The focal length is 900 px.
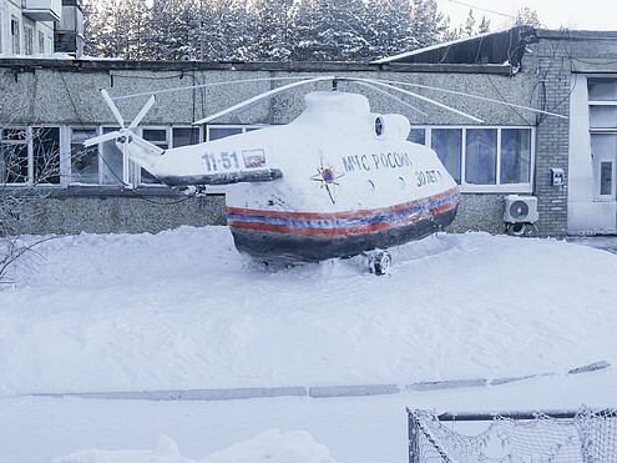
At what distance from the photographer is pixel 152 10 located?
59070mm

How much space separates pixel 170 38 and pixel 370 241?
4646 centimetres

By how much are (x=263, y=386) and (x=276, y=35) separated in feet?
168

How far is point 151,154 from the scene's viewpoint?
1005 centimetres

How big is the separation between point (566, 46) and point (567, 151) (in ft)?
6.65

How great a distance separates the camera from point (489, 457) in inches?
244

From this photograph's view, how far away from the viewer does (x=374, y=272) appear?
1210 cm

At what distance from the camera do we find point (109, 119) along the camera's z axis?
15.5m

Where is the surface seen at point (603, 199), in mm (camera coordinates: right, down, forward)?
(5875, -654, 18071)

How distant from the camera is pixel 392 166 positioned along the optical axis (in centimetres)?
1295

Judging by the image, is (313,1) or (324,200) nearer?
(324,200)

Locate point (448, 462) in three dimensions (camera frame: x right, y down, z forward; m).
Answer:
(0.81, 1.33, 5.28)

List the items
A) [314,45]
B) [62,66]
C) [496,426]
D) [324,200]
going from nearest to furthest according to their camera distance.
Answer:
[496,426], [324,200], [62,66], [314,45]

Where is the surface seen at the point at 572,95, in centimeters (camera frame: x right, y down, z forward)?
(520, -268, 1778)

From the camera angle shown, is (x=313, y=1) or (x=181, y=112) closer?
(x=181, y=112)

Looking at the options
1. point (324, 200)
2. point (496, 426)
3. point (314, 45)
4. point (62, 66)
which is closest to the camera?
point (496, 426)

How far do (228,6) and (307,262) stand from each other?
5079cm

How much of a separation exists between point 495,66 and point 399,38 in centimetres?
3750

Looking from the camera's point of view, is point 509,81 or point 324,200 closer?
point 324,200

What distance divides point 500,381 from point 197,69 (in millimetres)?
9161

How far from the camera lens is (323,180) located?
37.8 feet

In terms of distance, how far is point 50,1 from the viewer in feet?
77.9

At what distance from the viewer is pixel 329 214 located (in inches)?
451
